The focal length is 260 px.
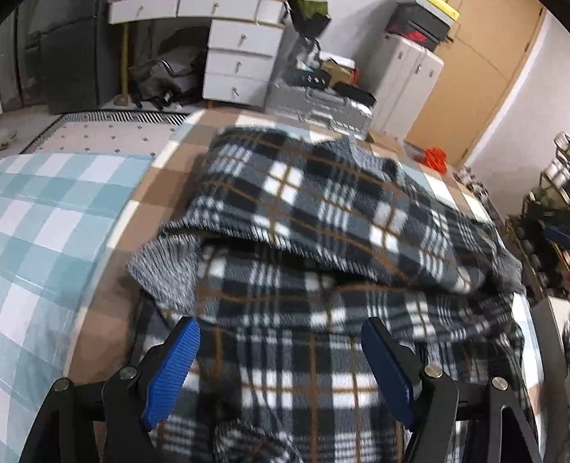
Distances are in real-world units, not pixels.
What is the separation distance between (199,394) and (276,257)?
0.374ft

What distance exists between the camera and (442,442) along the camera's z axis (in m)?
0.036

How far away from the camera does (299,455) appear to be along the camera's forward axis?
0.358 ft

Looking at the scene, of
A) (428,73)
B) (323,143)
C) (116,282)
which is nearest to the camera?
(116,282)

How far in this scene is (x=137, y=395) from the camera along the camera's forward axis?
5.5 cm

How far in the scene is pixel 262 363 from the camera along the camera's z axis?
0.480ft

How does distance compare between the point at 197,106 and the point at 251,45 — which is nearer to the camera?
the point at 251,45

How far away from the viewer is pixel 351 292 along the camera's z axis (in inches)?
6.77

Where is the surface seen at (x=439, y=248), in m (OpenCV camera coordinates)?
(0.142, 0.013, 0.204)

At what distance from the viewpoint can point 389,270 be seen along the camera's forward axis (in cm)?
17.7

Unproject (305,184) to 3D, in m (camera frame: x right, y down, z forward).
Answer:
(0.016, -0.037, 0.197)

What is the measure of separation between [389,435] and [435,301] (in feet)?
0.398

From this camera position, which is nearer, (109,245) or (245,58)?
(109,245)

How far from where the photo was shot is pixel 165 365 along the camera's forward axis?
7.0cm

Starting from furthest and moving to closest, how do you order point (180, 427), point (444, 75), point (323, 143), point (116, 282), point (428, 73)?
point (444, 75)
point (428, 73)
point (323, 143)
point (116, 282)
point (180, 427)

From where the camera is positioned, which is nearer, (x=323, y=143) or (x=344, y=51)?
(x=323, y=143)

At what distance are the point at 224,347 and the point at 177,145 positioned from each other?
23.4cm

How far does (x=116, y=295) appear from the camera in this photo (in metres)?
0.151

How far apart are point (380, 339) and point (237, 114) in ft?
1.226

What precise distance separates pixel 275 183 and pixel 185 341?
132 mm

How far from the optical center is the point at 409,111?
109.8 cm

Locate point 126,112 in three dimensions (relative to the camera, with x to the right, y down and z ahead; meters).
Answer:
(-0.838, -0.661, 1.072)

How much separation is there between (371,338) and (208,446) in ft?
0.343
